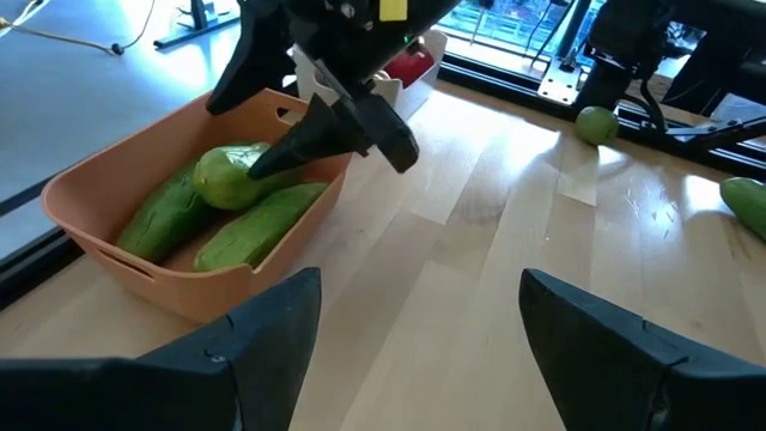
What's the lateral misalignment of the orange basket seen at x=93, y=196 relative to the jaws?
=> Left: 8.6 inches
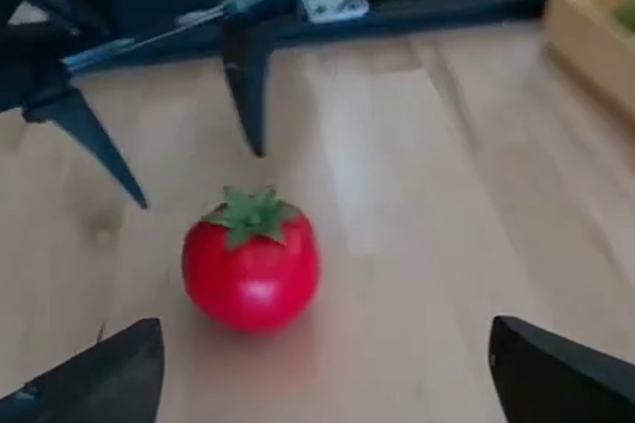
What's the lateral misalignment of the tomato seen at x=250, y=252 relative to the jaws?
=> Left: 0.9 inches
